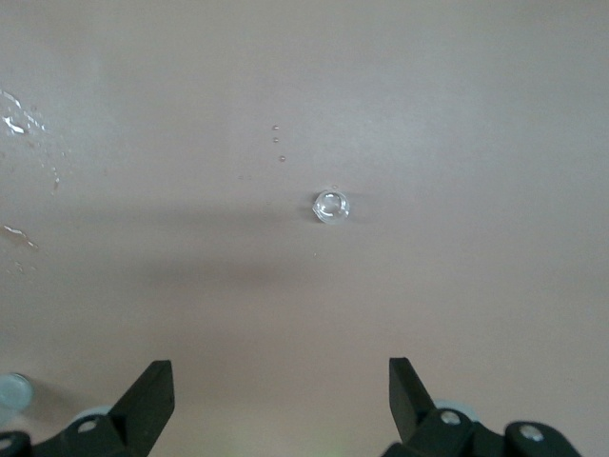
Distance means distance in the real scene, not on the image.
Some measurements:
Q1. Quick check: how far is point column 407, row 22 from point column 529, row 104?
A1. about 9.1 inches

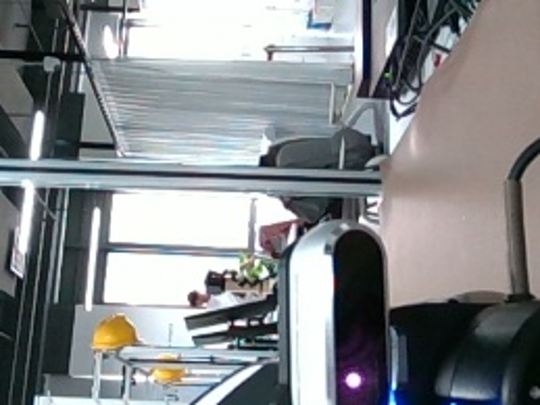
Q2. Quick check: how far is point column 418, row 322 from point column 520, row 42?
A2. about 19.5 inches

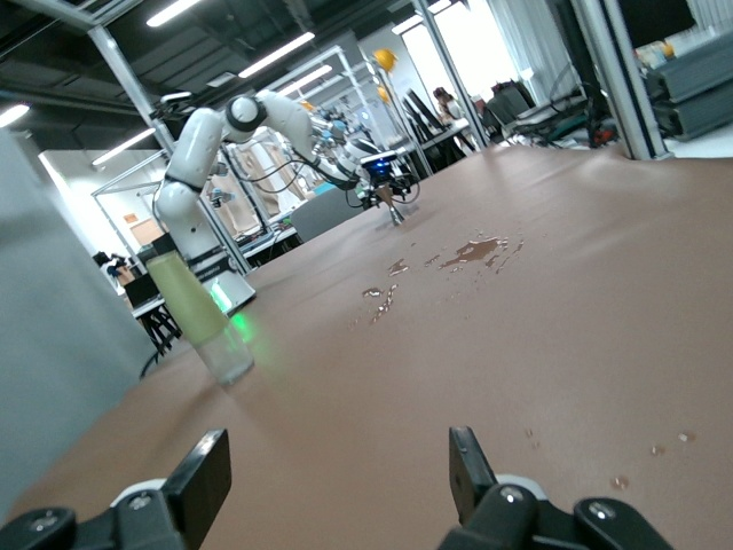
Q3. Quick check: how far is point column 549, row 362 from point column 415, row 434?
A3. about 5.2 inches

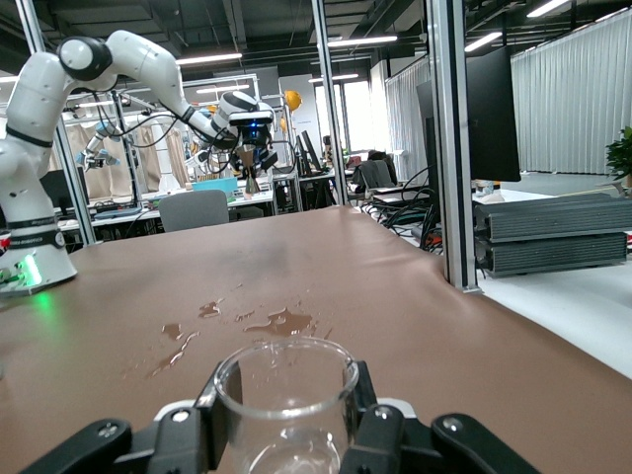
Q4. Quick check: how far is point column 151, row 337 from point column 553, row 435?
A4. about 22.7 inches

